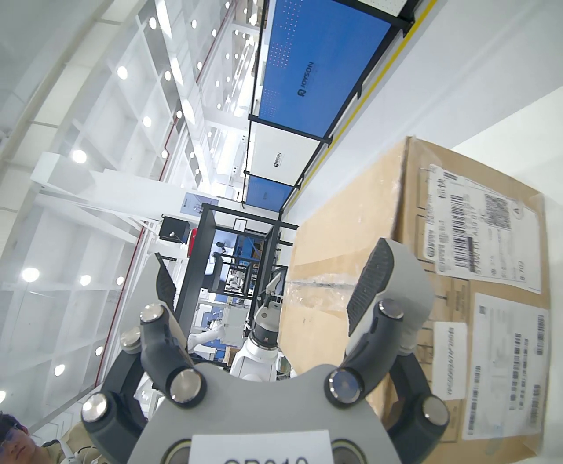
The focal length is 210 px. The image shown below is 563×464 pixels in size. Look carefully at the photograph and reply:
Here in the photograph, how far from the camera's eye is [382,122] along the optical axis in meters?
1.618

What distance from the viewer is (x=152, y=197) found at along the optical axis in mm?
4028

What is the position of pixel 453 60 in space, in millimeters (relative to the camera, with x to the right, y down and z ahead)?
(955, -931, 1021)

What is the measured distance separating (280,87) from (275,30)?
20.07 inches

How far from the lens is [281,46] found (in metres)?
1.809

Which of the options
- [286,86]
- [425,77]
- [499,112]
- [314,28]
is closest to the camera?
[499,112]

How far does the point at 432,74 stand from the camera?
1.167m

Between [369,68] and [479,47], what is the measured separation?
1190 mm

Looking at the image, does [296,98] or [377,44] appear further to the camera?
[296,98]

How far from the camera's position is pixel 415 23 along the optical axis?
4.611 feet

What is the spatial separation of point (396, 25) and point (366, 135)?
0.872 meters

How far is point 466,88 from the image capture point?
92.0cm

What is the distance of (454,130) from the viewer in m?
0.960

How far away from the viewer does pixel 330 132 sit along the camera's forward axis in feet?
8.555

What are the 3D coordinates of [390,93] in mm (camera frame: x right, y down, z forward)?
(901, -1094, 1589)

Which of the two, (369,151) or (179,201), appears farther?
(179,201)

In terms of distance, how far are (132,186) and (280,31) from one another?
371.7cm

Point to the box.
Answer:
(343, 246)
